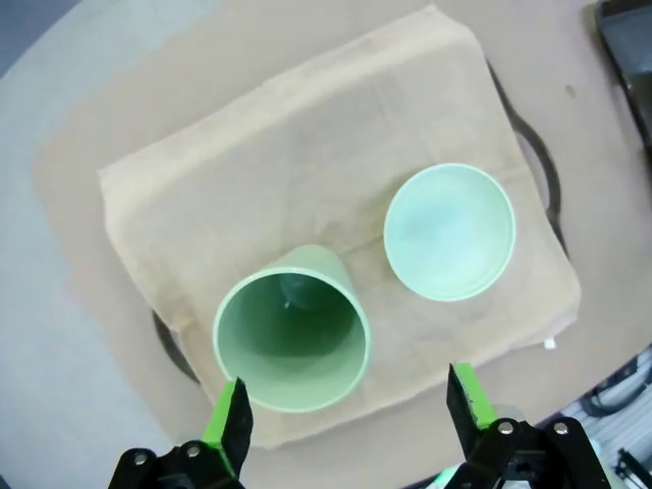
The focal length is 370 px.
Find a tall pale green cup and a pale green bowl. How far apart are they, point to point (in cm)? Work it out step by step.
Tall pale green cup: at (290, 331), depth ≈ 30.5 cm
Pale green bowl: at (449, 238), depth ≈ 31.3 cm
Offset in the image plane ≈ 15.9 cm
Depth offset = 31.3 - 30.5 = 0.8 cm
Distance = √(offset in the image plane² + depth offset²) = √(15.9² + 0.8²) = 15.9 cm
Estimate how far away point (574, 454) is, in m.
0.070
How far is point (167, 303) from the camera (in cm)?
34.7
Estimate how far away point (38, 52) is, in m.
0.325
